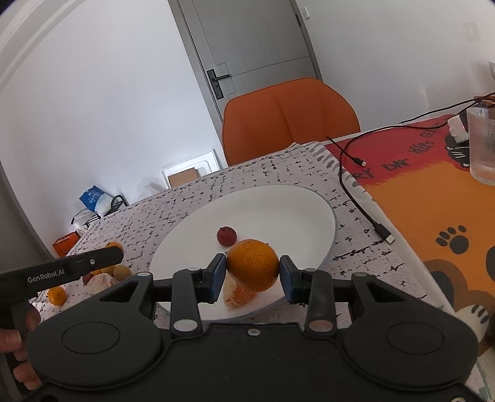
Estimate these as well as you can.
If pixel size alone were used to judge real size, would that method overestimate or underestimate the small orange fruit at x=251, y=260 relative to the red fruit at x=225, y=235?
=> overestimate
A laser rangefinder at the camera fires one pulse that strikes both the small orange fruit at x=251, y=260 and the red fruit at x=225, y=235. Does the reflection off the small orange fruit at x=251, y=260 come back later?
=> no
